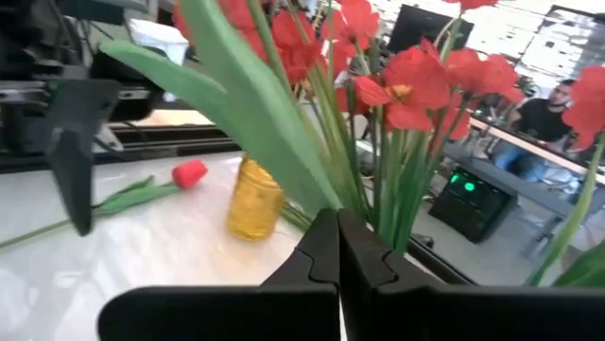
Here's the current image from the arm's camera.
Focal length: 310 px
Depth-wise, of the surface at 371,237 and the red tulip near 188,173, the nearer is the surface at 371,237.
Depth-wise, of the surface at 197,205 and the surface at 530,243, the nearer is the surface at 197,205.
The camera sees the surface at 570,22 at a depth of 2.5 meters.
The surface at 371,237 and the red tulip near 188,173 are 0.4 meters apart.
The surface at 536,54 sits 2.6 meters from the camera.
